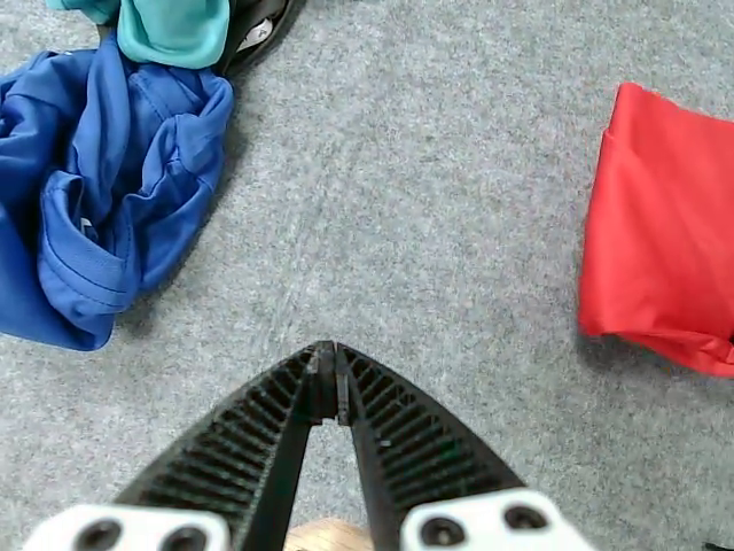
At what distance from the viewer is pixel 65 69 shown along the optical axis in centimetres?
25.7

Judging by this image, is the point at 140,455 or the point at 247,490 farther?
the point at 140,455

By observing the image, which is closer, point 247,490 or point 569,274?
point 247,490

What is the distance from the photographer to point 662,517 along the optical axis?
0.913 ft

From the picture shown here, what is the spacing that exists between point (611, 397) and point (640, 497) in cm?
5.4

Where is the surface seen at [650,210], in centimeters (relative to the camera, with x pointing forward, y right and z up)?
(28.1, 16.0, 3.1)

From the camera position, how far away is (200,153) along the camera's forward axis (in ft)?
0.937

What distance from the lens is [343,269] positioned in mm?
305

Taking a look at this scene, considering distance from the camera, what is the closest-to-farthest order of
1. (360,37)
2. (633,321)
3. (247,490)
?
(247,490)
(633,321)
(360,37)

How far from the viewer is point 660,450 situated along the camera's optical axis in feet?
0.931

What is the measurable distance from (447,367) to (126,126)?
0.212 metres

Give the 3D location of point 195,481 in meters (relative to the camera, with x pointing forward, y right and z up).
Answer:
(0.084, -0.025, -0.034)

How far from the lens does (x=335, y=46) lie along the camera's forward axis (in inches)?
12.78

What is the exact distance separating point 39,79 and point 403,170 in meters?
0.193

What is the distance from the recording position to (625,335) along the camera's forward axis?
10.63 inches

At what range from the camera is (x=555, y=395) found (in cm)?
29.0

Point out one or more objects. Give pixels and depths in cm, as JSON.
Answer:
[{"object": "red shirt", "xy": [658, 230], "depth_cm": 28.0}, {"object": "teal garment", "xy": [172, 25], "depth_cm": 25.9}]

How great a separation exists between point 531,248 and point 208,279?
0.623 ft
